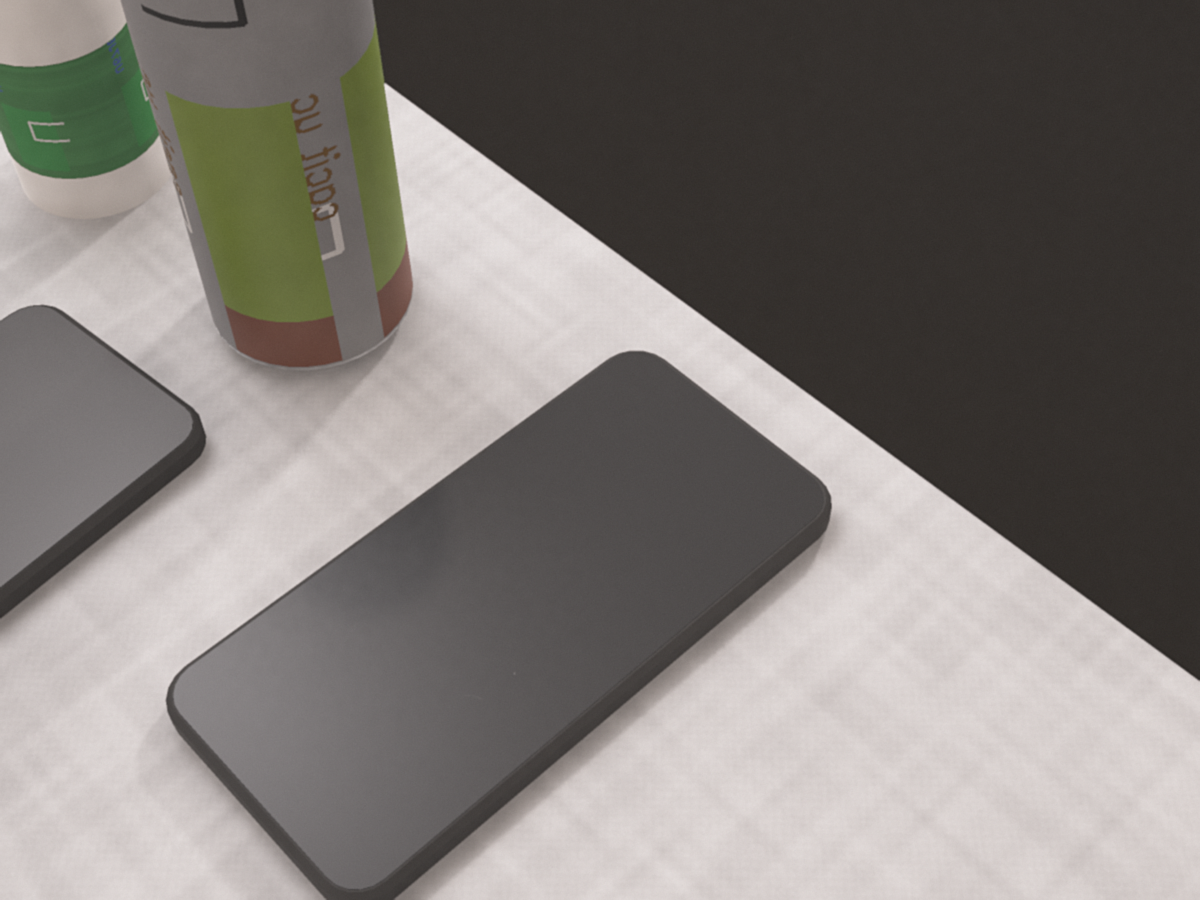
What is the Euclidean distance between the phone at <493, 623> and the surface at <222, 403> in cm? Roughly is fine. 10 cm
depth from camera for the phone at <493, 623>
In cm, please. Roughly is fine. 37 cm
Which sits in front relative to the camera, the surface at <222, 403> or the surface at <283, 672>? The surface at <283, 672>
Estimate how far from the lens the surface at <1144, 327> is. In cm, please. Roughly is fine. 60 cm
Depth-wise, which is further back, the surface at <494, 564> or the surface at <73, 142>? The surface at <73, 142>
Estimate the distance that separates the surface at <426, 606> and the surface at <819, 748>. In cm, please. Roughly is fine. 9 cm
